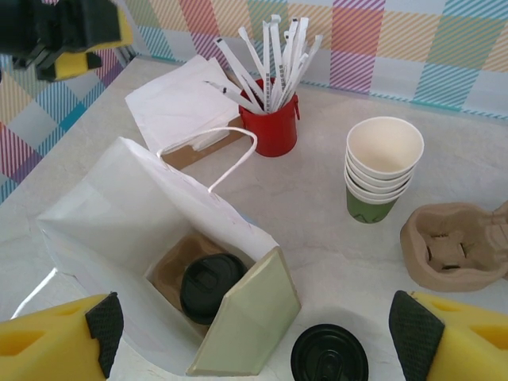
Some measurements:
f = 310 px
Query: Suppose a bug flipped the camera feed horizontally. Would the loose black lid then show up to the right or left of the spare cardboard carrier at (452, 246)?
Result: Right.
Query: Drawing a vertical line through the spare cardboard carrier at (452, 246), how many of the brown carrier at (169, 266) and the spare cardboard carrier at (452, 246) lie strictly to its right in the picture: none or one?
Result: None.
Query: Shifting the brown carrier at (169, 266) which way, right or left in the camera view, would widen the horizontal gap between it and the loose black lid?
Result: Left.
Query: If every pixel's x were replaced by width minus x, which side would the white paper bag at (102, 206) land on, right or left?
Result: Right.
